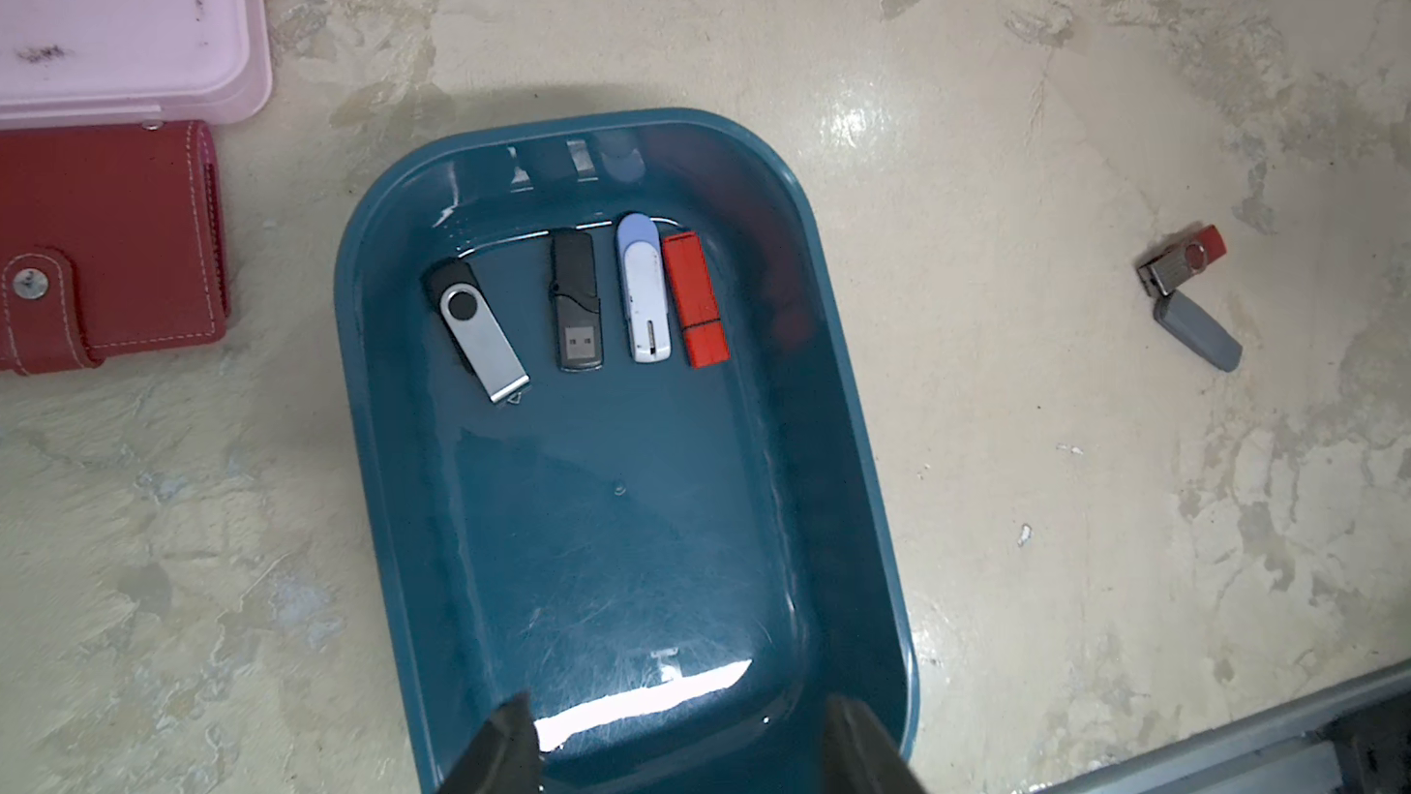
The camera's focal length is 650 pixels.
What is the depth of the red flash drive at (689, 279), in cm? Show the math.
True size ≈ 5.5 cm
Endpoints: (678, 234), (710, 364)
Size in the image = √((710 - 678)² + (364 - 234)²) = 134 px
Depth = focal length · true size / size in the image = 650 · 5.5 / 134 = 26.7 cm
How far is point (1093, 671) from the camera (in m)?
0.32
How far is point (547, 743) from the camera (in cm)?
25.3
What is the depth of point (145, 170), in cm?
23.1
